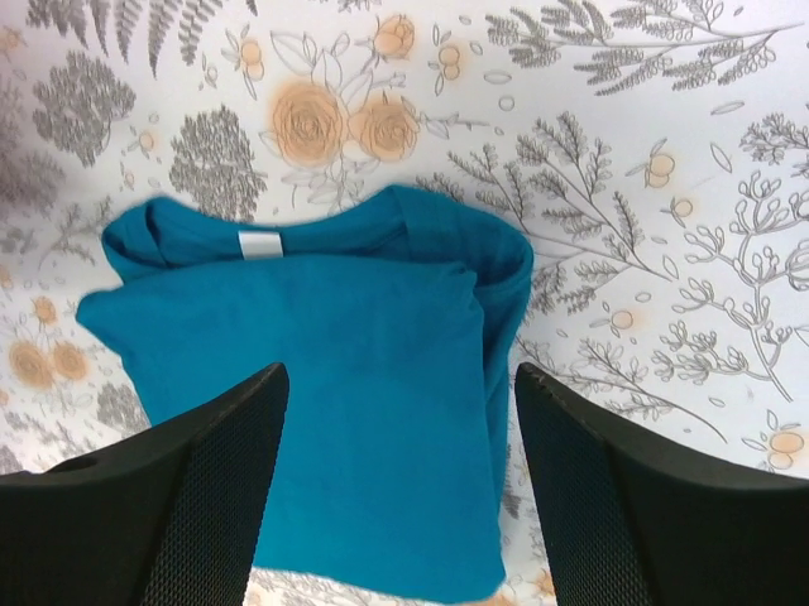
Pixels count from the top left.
> The white label @ column 259, row 245: how far in front of the fingers, along the direction the hand points?
(1) 115 millimetres
(2) 73 millimetres
1
> Compute the distance between the fingertips and the blue fabric @ column 392, row 303.
(1) 71 millimetres
(2) 11 millimetres
(3) 21 millimetres
(4) 38 millimetres
1
> Sideways distance, fingertips to the white label @ column 259, row 245?
(1) right by 77 millimetres
(2) left by 77 millimetres
2
